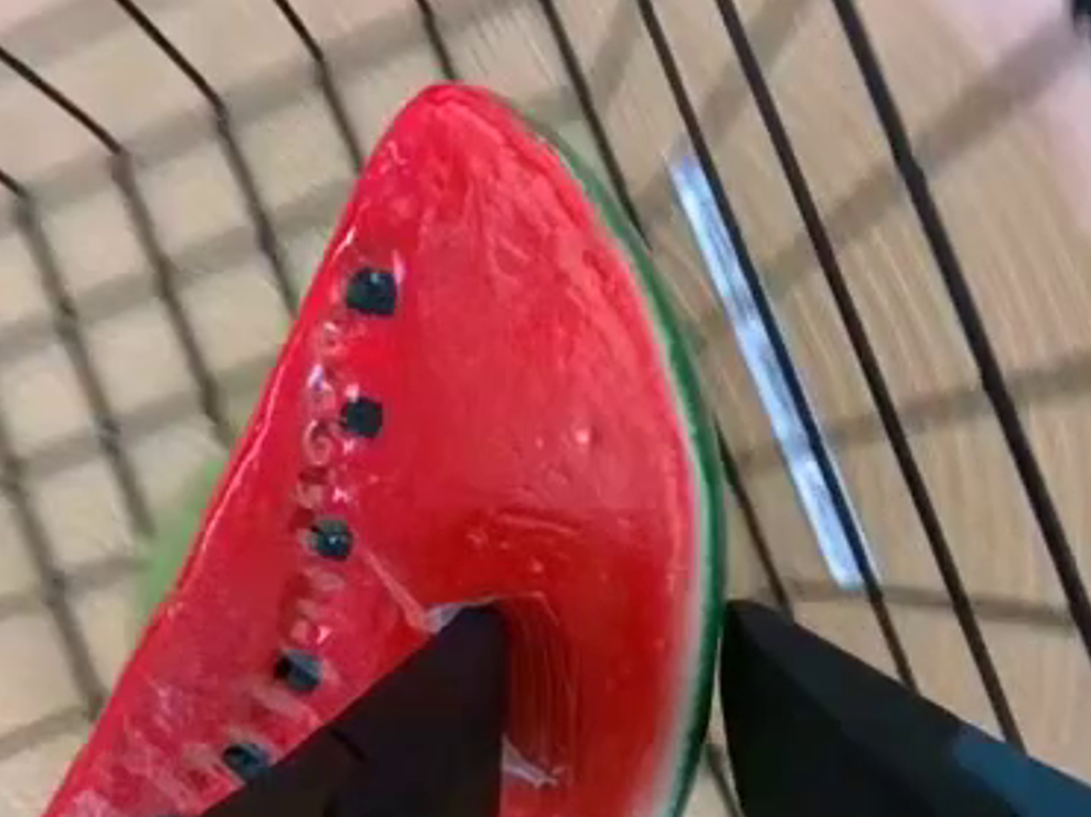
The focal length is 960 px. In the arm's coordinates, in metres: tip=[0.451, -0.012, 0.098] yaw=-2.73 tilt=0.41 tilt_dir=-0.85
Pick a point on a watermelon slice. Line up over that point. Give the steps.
Watermelon slice: at (474, 456)
Spot straight below the gripper: (608, 649)
Error right in the picture ~ -0.014 m
Error up in the picture ~ 0.023 m
Picture right, in the arm's axes = (cos(yaw), sin(yaw)) = (cos(-2.73), sin(-2.73)) = (-0.916, -0.400)
Picture up, in the arm's axes = (-sin(yaw), cos(yaw)) = (0.400, -0.916)
Move = error right * picture right + error up * picture up = -0.014 * (-0.916, -0.400) + 0.023 * (0.400, -0.916) = (0.022, -0.015) m
Goal = tip + move = (0.451, -0.012) + (0.022, -0.015) = (0.473, -0.027) m
Length of the move = sqrt(0.022**2 + (-0.015)**2) = 0.027 m
Lined up already (within 0.02 m)? 0.027 >= 0.02, so no
